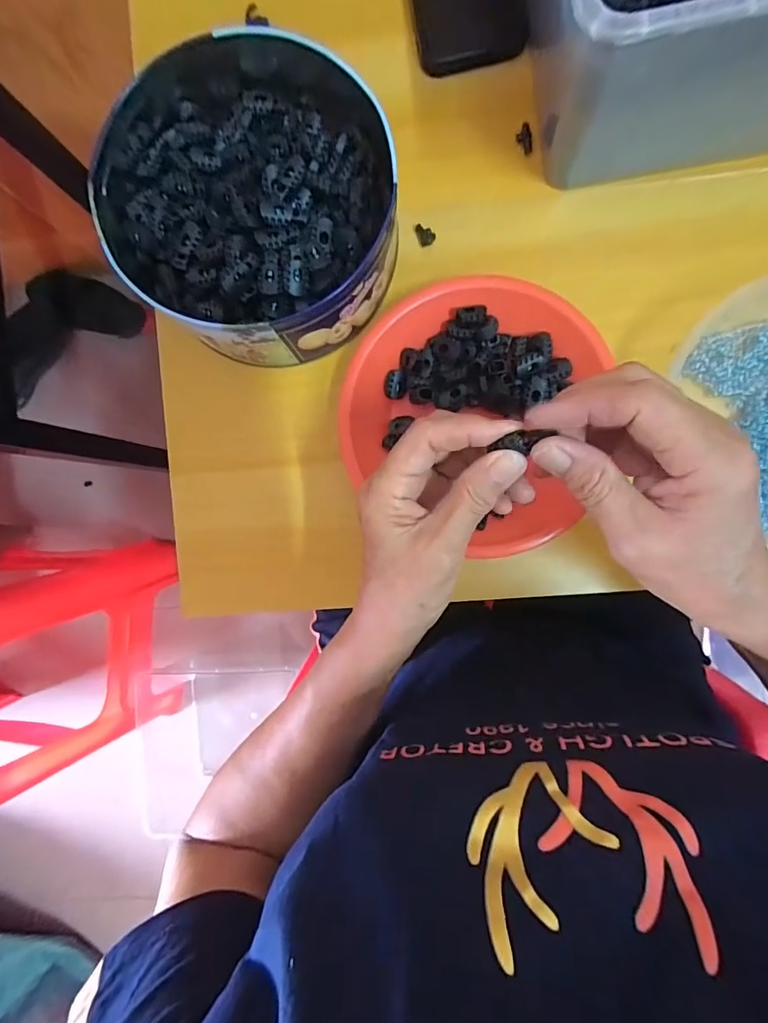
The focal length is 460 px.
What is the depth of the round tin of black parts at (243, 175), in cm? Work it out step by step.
Endpoints: (251, 23), (251, 366)
Actual size ≈ 24.3 cm
Size in pixels = 366 - 23 = 343 px
Depth = focal length * actual size / size in pixels = 460 * 24.3 / 343 = 32.6 cm
